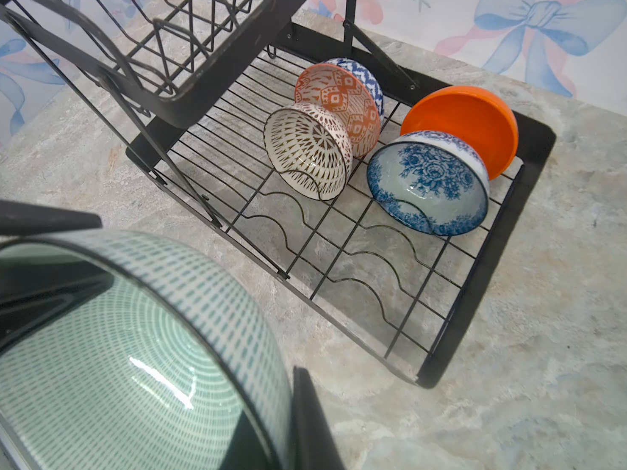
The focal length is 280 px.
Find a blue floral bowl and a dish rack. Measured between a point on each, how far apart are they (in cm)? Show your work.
Blue floral bowl: at (428, 176), depth: about 32.6 cm
Dish rack: at (207, 69), depth: about 13.3 cm
Difference in the image plane: about 20.4 cm
Depth difference = 32.6 - 13.3 = 19.3 cm
Distance = sqrt(difference in the image plane^2 + depth difference^2) = sqrt(20.4^2 + 19.3^2) = 28.1 cm
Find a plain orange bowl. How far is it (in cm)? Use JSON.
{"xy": [464, 111], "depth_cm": 29.3}
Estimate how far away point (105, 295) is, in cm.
11.4
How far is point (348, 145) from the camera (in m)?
0.29
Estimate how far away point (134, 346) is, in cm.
12.4
